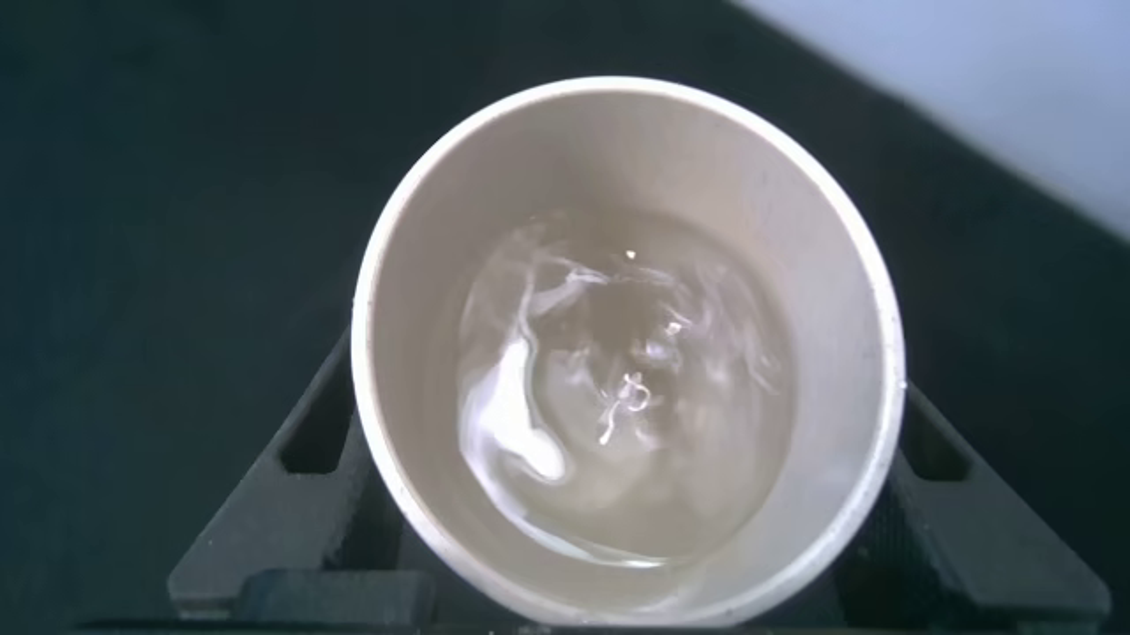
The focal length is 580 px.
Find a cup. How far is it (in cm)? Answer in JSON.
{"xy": [594, 141], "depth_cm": 9.7}
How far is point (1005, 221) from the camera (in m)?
0.283
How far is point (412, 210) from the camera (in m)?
0.082
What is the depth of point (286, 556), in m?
0.067
